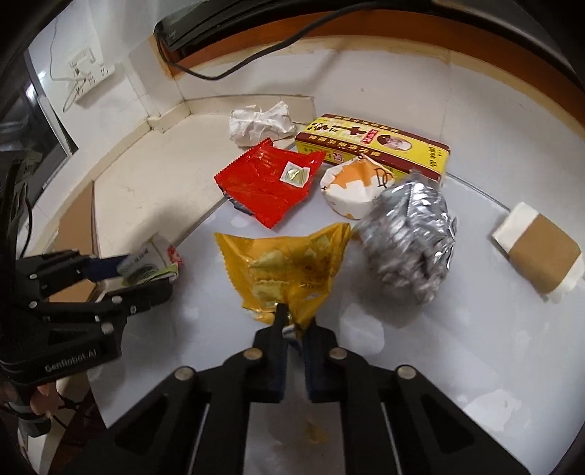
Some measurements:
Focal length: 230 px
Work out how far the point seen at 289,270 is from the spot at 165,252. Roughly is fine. 12 centimeters
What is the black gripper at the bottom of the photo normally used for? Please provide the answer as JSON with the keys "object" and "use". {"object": "black gripper", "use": "grasping and moving objects"}
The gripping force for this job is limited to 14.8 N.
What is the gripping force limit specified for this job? 14.8 N
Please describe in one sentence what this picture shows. A black robotic gripper reaches over a pale, shiny surface scattered with crumpled wrappers and other small items, while another black mechanical arm is visible at the left.
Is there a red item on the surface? Yes, there is a red item on the surface.
